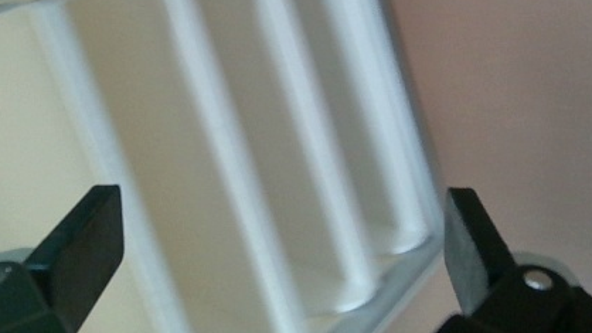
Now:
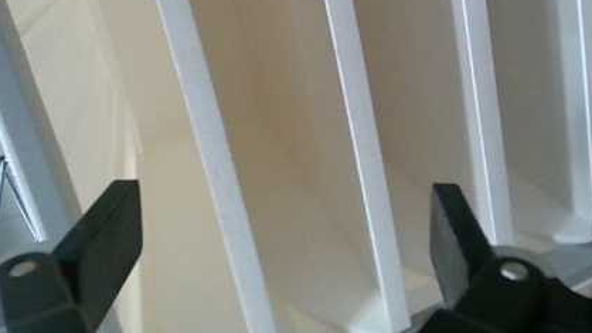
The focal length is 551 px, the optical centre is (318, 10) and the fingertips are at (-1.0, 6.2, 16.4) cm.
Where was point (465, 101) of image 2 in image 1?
[314, 153]
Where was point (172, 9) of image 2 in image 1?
[93, 115]
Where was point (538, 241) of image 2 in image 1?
[385, 259]
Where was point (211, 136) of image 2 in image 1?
[135, 218]
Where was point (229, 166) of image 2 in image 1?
[154, 244]
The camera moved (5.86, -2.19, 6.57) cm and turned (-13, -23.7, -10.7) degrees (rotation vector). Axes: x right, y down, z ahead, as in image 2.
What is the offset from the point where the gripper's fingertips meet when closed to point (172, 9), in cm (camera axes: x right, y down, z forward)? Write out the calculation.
In image 1: (93, 115)
Lens distortion: small
Without the rotation = (93, 115) rotated by (13, 23.7, 10.7) degrees = (330, -35)
Parallax in x = 330 - 172 = 158 px
Pixels from centre = 330 - 318 = 12 px
Depth = (focal length * move right - pixels from centre * move ahead) / parallax = (551 * 5.86 - 12 * 6.57) / 158 = (3228.86 - 78.84) / 158 = 3150.02 / 158 = 19.9 cm
Right of the camera = (x - centre x) * depth / focal length = (172 - 318) * 19.9 / 551 = -5.3 cm
Down from the camera = (y - centre y) * depth / focal length = (9 - 10) * 19.9 / 551 = 0.0 cm
From the fingertips = (right, down, depth) - fingertips = (-5.3, 0.0, 19.9) - (-1.0, 6.2, 16.4) = (-4.3, -6.2, 3.5) cm
Between the fingers? no
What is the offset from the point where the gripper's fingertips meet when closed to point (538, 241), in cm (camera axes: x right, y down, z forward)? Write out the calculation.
In image 1: (385, 259)
Lens distortion: small
Without the rotation = (385, 259) rotated by (13, 23.7, 10.7) degrees = (585, 171)
Parallax in y = 171 - 241 = -70 px
Pixels from centre = 171 - 10 = 161 px
Depth = (focal length * move down - pixels from centre * move ahead) / parallax = (551 * (-2.19) - 161 * 6.57) / (-70) = (-1206.69 - 1057.77) / (-70) = -2264.46 / (-70) = 32.3 cm
Right of the camera ~ 13.1 cm
Down from the camera ~ 13.7 cm
From the fingertips = (right, down, depth) - fingertips = (13.1, 13.7, 32.3) - (-1.0, 6.2, 16.4) = (14.1, 7.5, 15.9) cm
Between the fingers? no
